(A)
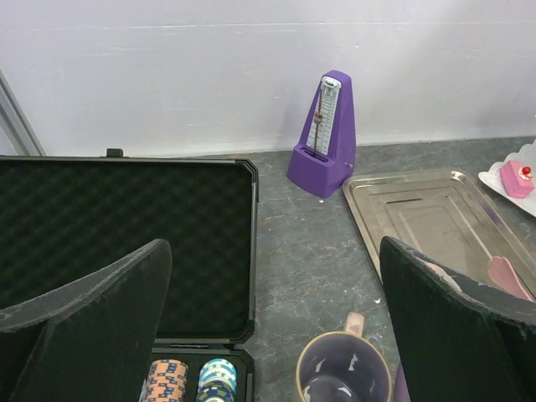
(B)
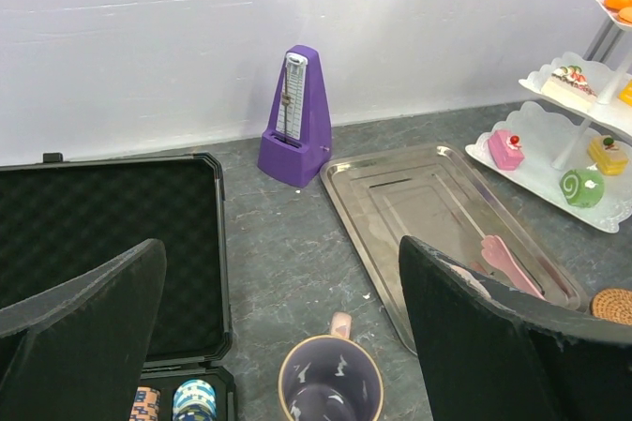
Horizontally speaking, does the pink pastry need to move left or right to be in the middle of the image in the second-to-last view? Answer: left
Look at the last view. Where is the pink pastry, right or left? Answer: right
